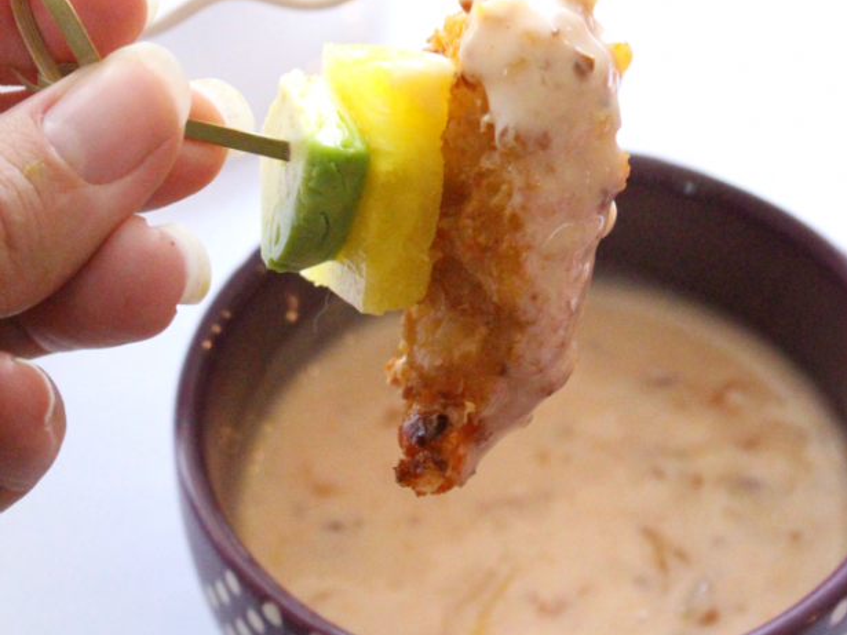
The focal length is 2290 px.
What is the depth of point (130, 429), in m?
0.42
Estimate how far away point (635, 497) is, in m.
0.35
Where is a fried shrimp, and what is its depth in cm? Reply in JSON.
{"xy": [511, 212], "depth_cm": 29.3}
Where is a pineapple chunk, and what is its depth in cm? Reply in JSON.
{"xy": [394, 172], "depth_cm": 29.7}
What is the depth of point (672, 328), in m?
0.38
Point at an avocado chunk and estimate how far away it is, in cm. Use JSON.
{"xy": [309, 175], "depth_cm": 29.1}
